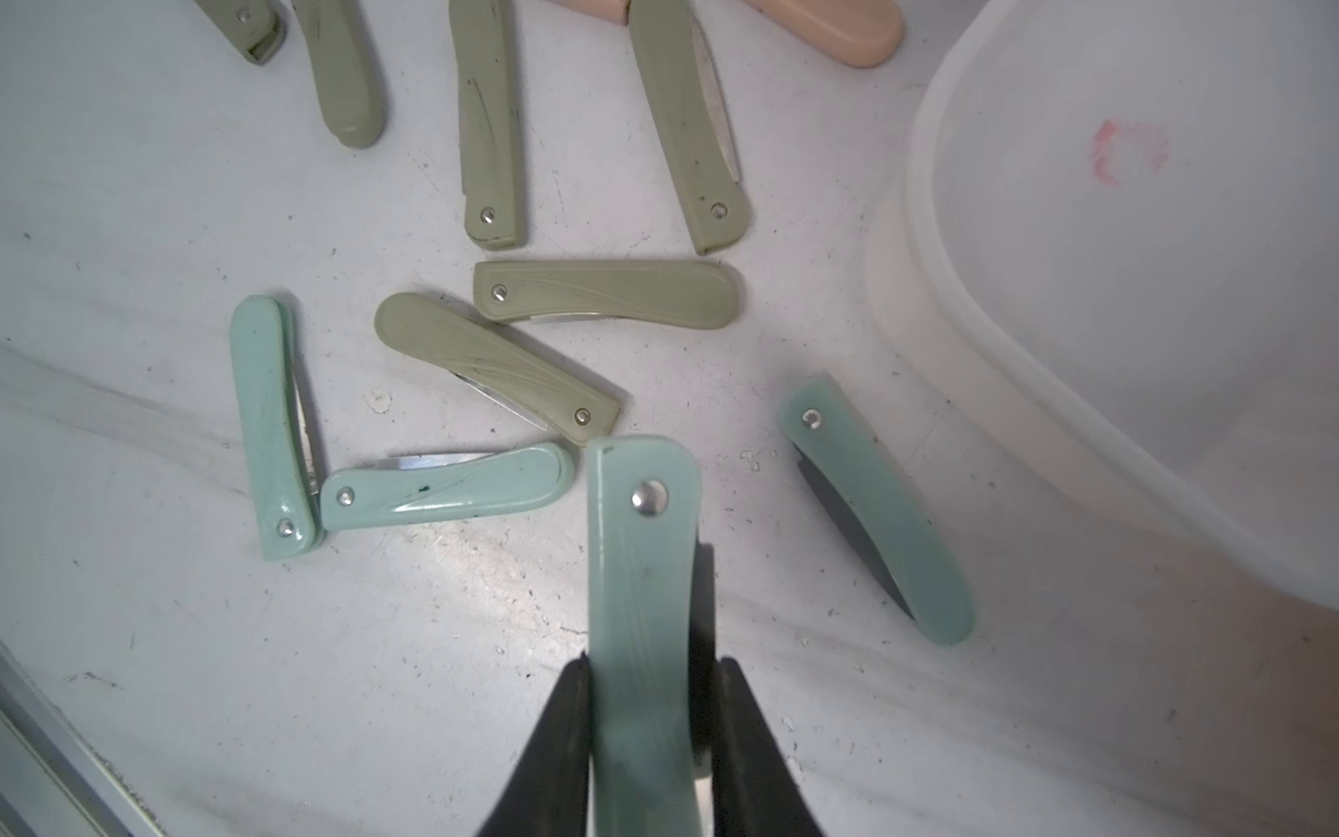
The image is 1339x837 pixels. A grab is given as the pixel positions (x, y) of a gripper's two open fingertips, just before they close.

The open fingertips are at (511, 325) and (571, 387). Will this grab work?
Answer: No

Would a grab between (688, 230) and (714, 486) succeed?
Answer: No

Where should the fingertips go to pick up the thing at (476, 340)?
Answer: [[460, 273], [625, 442]]

